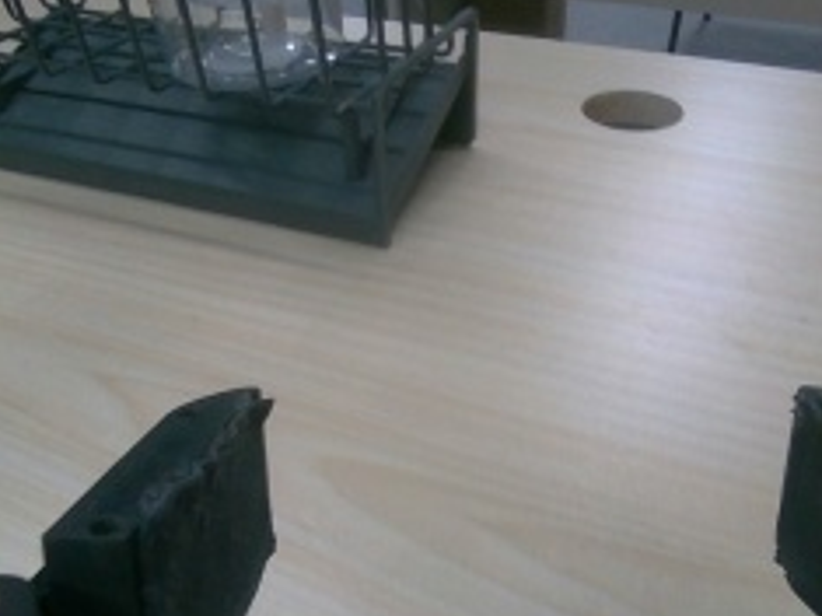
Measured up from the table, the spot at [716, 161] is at 0 inches.
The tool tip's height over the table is 3 inches.
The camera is 6 inches above the table.
